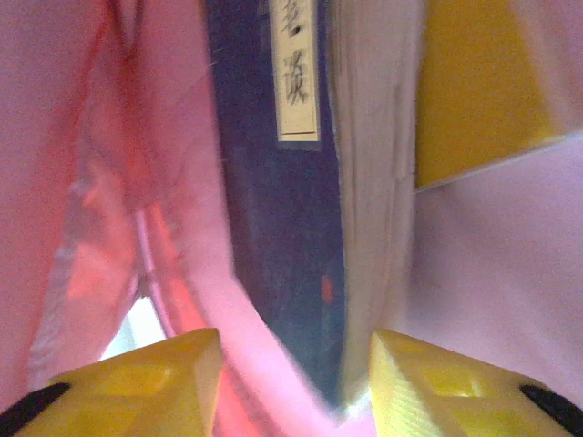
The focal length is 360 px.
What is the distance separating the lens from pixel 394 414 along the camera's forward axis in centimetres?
7.2

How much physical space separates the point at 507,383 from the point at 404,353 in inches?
0.76

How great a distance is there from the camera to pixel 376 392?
8.6cm

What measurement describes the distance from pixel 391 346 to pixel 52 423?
0.07 meters

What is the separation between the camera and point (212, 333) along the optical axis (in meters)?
0.09

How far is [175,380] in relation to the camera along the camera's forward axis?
0.07 m

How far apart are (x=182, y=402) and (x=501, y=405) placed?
5.5cm

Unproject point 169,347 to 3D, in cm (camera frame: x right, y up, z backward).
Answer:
(-2.7, -2.9, -8.0)

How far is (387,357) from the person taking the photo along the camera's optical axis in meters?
0.08

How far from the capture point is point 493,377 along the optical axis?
0.07 meters

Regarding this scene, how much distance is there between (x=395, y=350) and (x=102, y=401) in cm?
5.8

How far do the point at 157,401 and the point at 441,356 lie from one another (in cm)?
5.7

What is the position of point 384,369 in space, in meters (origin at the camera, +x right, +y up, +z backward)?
(0.021, -0.034, -0.079)

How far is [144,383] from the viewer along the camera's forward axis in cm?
7.3

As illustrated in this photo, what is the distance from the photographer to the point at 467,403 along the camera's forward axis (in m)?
0.06

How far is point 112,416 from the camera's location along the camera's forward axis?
60mm

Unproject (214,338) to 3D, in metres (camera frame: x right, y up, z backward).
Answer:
(-0.018, -0.030, -0.088)
